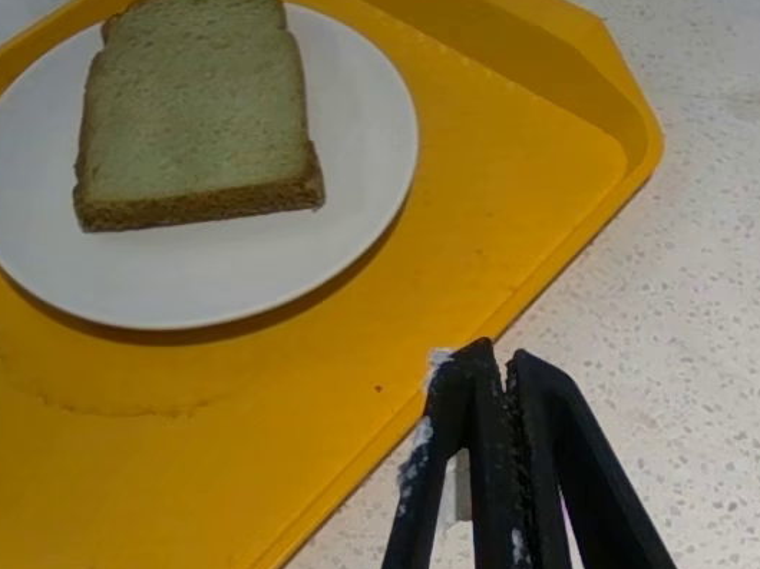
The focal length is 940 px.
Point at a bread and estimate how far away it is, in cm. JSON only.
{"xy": [197, 105], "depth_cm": 42.6}
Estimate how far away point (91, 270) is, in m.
0.400
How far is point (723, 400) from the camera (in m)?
0.381
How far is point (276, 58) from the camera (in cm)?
44.1
